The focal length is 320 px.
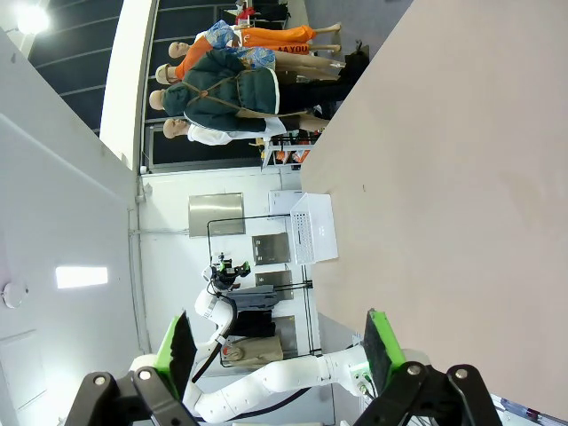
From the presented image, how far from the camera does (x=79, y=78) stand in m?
3.598

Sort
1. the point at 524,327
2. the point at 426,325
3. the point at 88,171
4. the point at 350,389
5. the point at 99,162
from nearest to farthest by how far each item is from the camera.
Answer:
the point at 524,327 → the point at 426,325 → the point at 350,389 → the point at 88,171 → the point at 99,162

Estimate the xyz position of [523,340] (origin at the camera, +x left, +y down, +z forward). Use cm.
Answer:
(-27.5, 13.3, 28.5)

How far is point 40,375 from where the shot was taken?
5.120 feet

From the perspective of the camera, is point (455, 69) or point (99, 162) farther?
point (99, 162)

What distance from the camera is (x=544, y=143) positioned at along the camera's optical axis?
0.246 m

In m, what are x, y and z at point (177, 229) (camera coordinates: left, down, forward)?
(1.441, 0.051, 4.118)

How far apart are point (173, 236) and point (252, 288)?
49.41 inches

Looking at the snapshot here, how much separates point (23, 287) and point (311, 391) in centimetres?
341.4

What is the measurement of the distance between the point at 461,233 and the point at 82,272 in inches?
116.62

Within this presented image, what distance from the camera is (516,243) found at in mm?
303

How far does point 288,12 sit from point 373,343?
17.835 ft

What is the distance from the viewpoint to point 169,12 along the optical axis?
13.537 feet

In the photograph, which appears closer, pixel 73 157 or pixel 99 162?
pixel 73 157

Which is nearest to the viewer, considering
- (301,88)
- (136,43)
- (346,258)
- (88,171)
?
(346,258)

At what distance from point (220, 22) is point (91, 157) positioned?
1.836m

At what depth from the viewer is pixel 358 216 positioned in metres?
0.762

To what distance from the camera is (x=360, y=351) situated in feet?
3.499

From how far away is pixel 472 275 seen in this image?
1.257ft

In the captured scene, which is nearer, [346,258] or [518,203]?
[518,203]

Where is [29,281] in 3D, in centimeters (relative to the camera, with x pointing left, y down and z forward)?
(176.3, 38.6, 168.6)

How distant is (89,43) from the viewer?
3.625m

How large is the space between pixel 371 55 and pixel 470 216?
228.0 centimetres
